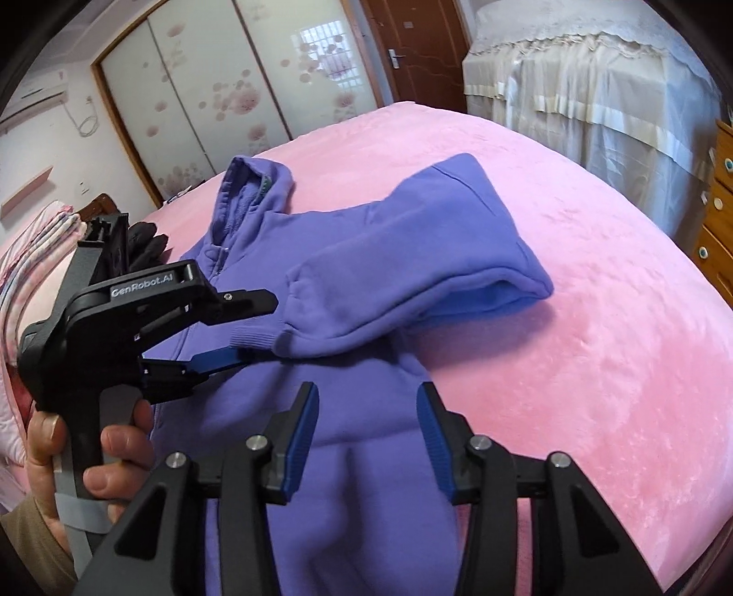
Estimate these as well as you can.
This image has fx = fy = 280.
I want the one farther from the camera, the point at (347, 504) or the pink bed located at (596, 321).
pink bed located at (596, 321)

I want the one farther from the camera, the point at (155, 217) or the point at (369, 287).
point at (155, 217)

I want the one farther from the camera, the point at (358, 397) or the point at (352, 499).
point at (358, 397)

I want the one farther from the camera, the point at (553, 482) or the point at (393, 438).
point at (393, 438)

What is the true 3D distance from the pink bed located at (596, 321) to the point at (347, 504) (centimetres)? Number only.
19.5

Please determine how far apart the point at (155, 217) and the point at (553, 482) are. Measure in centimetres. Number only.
183.7

